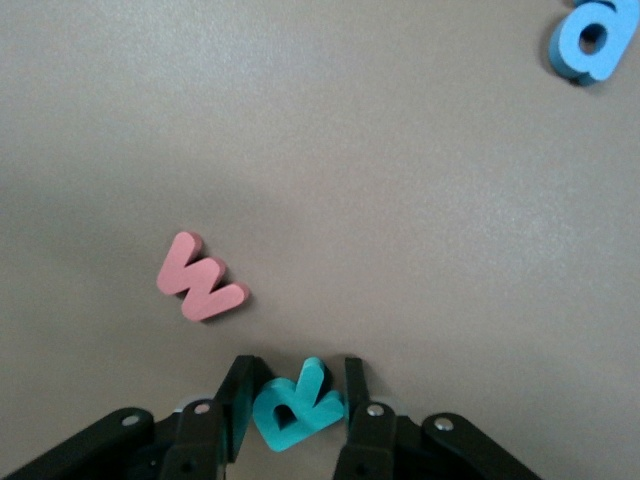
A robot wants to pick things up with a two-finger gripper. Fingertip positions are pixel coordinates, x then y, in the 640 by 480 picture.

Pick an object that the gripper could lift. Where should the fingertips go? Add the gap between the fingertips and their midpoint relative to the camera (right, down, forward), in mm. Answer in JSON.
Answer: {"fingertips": [[160, 318], [242, 239]], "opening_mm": 47, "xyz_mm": [-48, 14, 154]}

